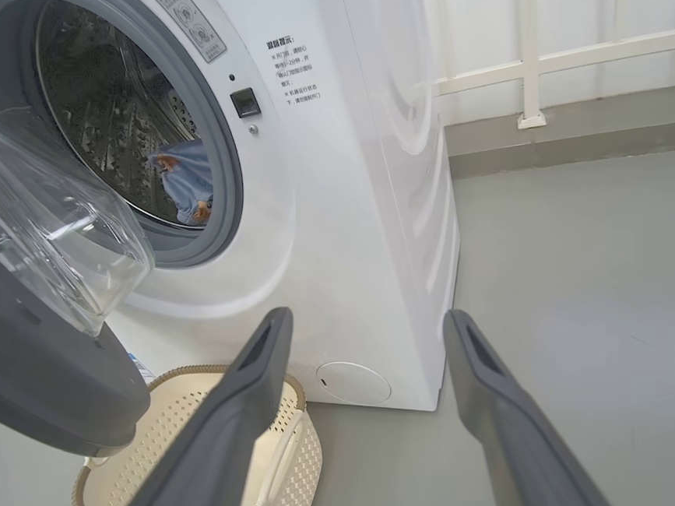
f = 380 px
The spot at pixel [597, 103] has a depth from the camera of 88.6 centimeters.
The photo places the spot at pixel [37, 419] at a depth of 20.7 centimeters.
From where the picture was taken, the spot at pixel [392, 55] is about 37.3 centimeters away.
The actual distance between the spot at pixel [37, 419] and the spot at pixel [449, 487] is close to 39.3 centimeters.
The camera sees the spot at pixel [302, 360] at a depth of 48.5 centimeters.
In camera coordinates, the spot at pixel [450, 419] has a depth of 47.4 centimeters.
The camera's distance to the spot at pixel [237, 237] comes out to 42.8 centimeters.
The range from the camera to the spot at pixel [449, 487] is 41.4 centimeters.
